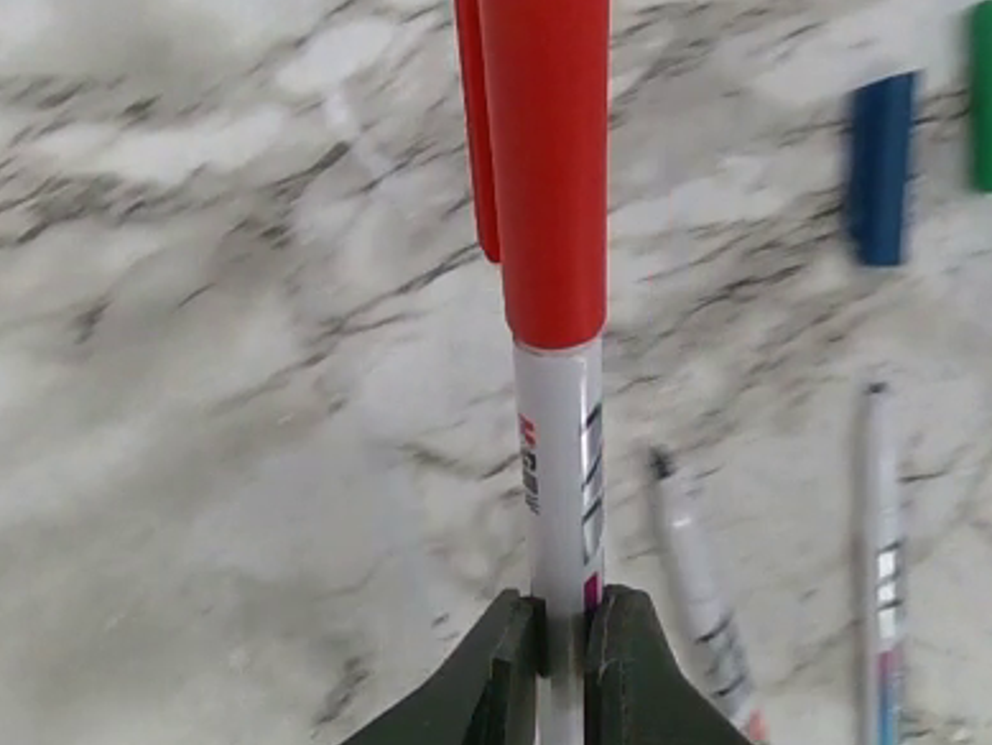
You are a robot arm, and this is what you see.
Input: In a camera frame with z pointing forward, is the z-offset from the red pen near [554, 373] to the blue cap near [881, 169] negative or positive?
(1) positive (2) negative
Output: (1) positive
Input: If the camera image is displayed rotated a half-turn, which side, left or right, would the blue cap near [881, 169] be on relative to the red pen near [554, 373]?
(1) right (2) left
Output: (2) left
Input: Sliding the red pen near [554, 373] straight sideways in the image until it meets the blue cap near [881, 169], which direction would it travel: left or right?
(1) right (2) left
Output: (1) right
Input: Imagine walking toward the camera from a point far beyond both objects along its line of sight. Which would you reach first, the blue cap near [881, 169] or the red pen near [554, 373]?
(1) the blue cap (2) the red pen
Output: (1) the blue cap
